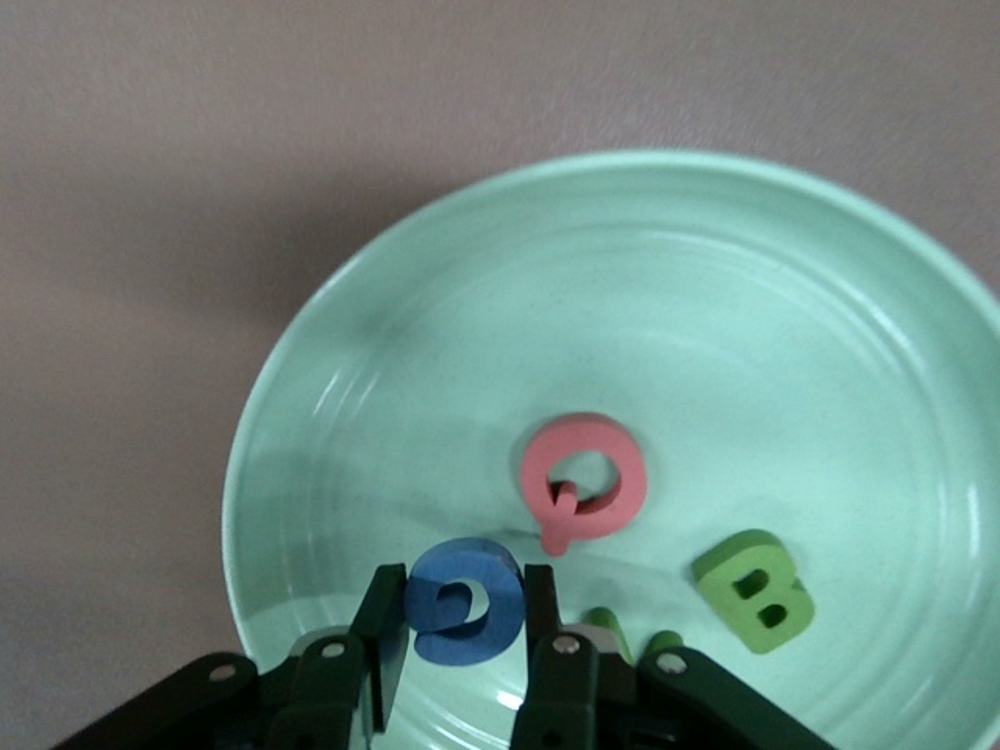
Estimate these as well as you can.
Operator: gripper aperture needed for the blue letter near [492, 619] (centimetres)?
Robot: Close to 2.9 cm.
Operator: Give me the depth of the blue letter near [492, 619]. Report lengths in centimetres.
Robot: Around 14.7 cm.
